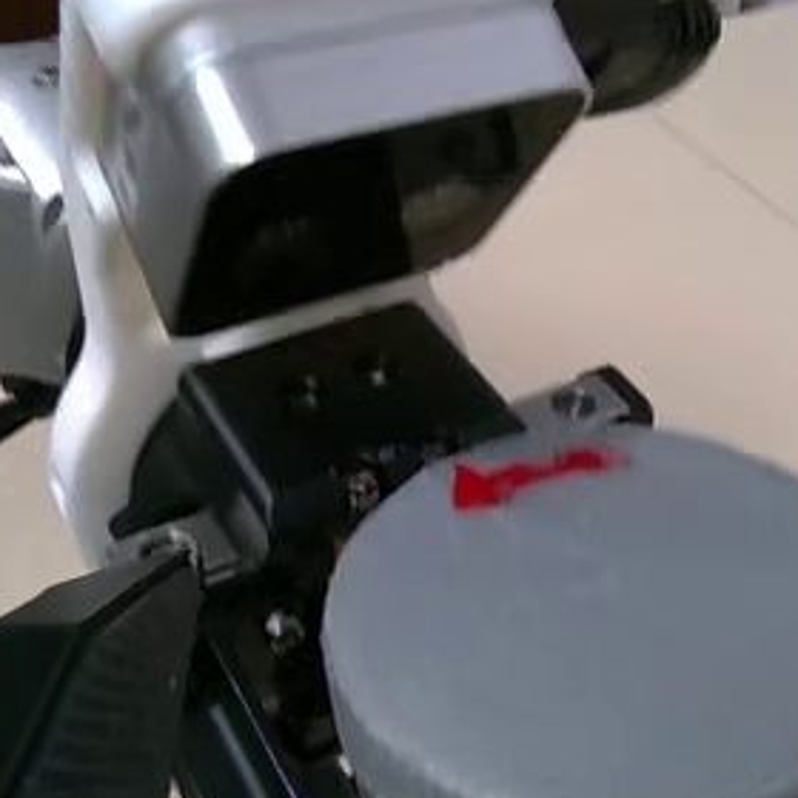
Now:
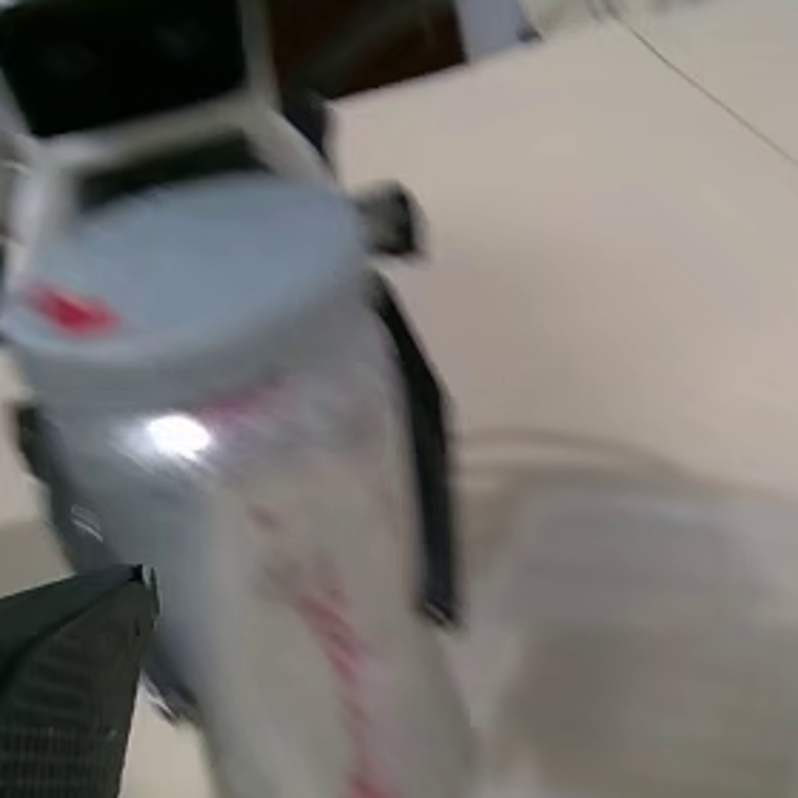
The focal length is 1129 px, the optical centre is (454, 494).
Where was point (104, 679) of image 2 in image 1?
on the gripper
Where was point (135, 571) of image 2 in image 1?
on the gripper
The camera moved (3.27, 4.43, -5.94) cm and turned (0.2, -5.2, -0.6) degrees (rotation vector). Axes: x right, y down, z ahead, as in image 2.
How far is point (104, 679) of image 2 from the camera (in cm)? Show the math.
In image 1: it moves with the camera, so can't triangulate
Estimated depth ≈ 8.8 cm
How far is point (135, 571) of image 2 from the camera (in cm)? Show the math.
In image 1: it moves with the camera, so can't triangulate
Estimated depth ≈ 9.8 cm
